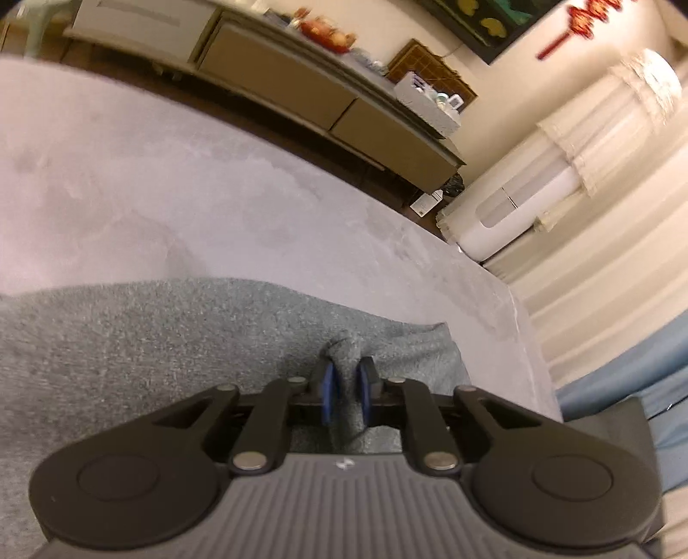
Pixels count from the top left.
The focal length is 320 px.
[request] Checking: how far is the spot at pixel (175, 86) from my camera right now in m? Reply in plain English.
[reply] The depth of the spot at pixel (175, 86) is 0.943 m.
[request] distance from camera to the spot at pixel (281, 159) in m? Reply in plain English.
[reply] The spot at pixel (281, 159) is at a depth of 0.285 m.
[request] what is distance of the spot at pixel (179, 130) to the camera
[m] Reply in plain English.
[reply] The depth of the spot at pixel (179, 130) is 0.219 m.
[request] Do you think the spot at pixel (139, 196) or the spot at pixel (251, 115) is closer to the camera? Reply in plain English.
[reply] Depth-wise, of the spot at pixel (139, 196) and the spot at pixel (251, 115), the nearer is the spot at pixel (139, 196).
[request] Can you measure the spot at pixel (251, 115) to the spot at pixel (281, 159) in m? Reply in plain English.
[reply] Straight-line distance, the spot at pixel (251, 115) to the spot at pixel (281, 159): 1.040 m.
